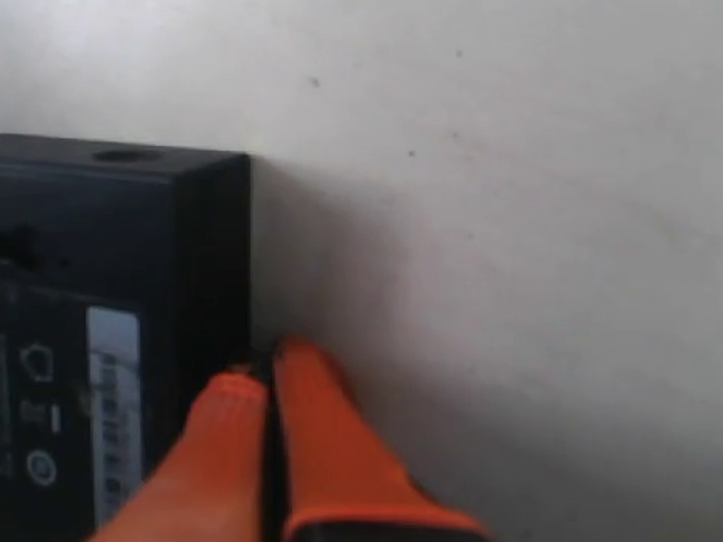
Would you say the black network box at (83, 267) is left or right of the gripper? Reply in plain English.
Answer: To bring the tool in line with the black network box, nudge it left.
